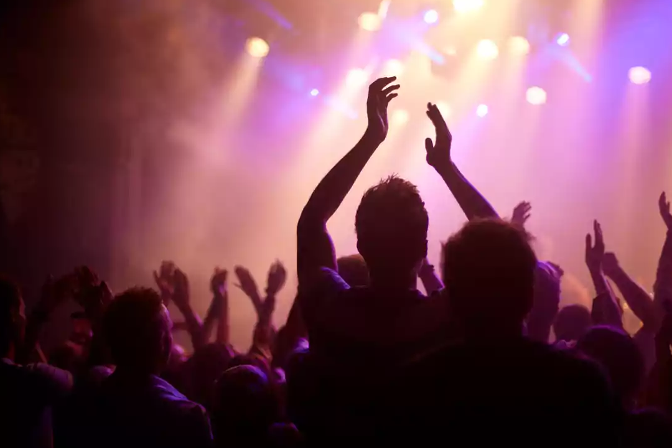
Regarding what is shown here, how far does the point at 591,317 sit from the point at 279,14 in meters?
6.70

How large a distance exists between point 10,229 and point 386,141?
23.4 feet

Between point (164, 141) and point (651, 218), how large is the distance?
8456 millimetres

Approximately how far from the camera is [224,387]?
1.83m

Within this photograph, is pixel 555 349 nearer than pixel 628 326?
Yes

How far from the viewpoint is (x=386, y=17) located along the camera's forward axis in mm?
9040

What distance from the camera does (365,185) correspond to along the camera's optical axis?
1166 cm

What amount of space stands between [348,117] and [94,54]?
4.88m

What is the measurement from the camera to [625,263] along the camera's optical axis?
11036mm

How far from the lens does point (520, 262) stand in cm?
116

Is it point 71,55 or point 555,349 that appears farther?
point 71,55

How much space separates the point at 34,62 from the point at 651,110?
9.05m

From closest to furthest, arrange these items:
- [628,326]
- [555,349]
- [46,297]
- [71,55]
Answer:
[555,349]
[46,297]
[71,55]
[628,326]

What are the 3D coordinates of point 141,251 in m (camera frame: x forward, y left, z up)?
(7.54, 2.41, -0.34)

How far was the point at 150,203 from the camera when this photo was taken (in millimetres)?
7677

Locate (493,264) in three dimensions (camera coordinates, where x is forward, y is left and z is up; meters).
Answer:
(1.16, -0.30, -0.08)

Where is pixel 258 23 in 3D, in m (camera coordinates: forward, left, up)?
(8.14, 1.04, 2.69)

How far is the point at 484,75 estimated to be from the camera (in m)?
10.6

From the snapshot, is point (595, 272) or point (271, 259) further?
point (271, 259)

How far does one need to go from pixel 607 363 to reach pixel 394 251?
34.0 inches

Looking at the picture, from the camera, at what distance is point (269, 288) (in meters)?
3.41

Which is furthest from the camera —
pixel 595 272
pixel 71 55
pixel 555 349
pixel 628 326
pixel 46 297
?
pixel 628 326

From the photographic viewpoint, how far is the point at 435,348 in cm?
120
